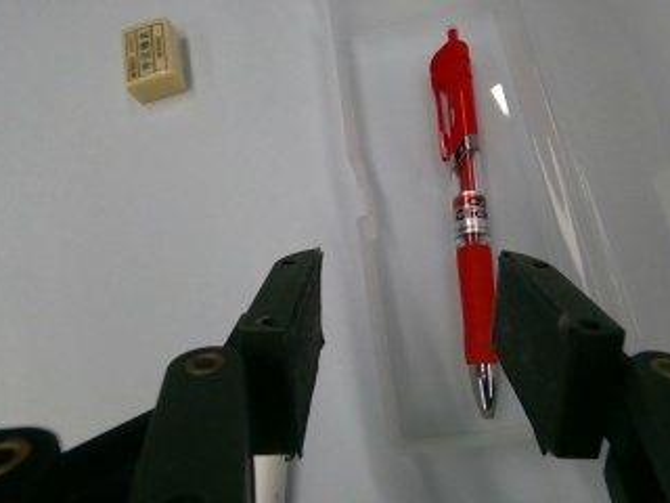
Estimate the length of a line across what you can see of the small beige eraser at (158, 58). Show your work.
Real size ≈ 2.5 cm
Edge pixels: (125, 68), (181, 52)
Size in pixels = √((181 − 125)² + (68 − 52)²) = 58 px
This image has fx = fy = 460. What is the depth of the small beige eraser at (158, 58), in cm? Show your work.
Distance = focal length × real size / size in pixels = 460 × 2.5 / 58 = 19.8 cm
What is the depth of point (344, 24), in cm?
20.2
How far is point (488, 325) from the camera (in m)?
0.14
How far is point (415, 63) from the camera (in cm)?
19.0
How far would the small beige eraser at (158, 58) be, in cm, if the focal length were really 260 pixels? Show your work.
Distance = focal length × real size / size in pixels = 260 × 2.5 / 58 = 11.2 cm
